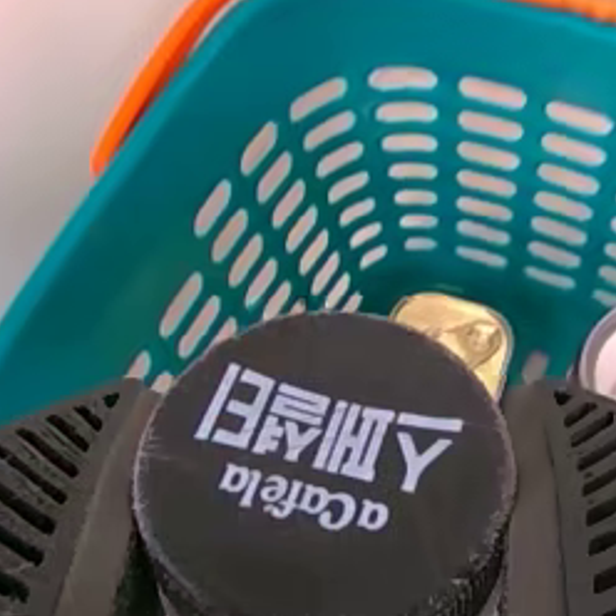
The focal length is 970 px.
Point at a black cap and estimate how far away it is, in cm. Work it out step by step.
Location: (321, 490)
Edge pixels: (135, 505), (510, 505)
Apparent span = 510 - 135 = 375 px
Real span: about 3.8 cm
Depth = focal length * real span / apparent span = 970 * 3.8 / 375 = 9.8 cm
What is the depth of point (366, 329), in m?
0.11
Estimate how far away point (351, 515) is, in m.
0.10
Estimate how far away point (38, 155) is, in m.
0.38
